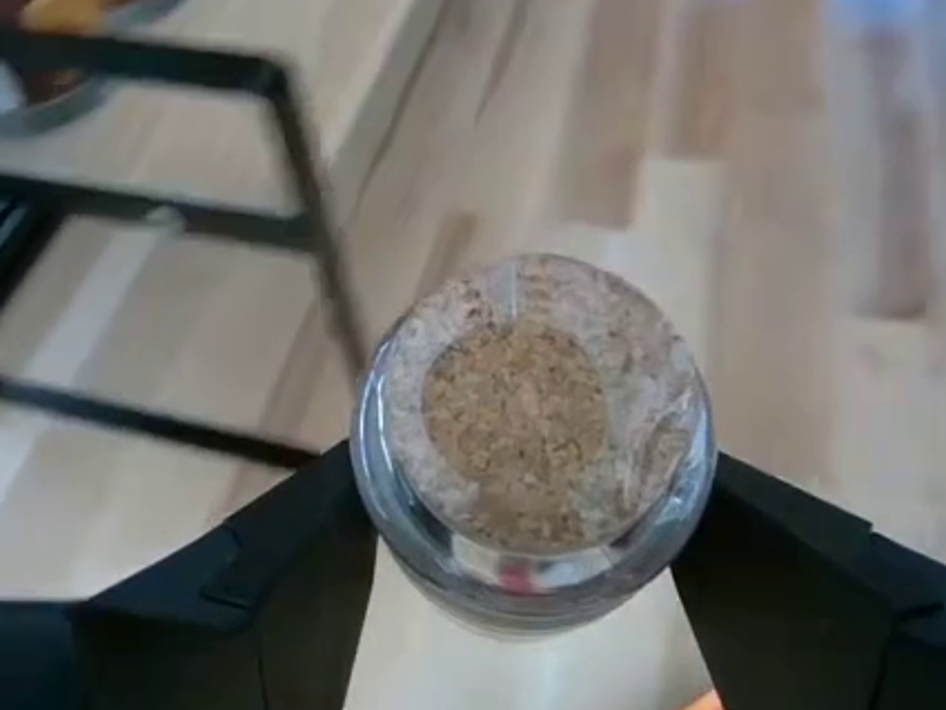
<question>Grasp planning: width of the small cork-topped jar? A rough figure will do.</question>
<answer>4 cm</answer>
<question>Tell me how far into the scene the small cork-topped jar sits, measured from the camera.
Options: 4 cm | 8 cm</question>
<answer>8 cm</answer>
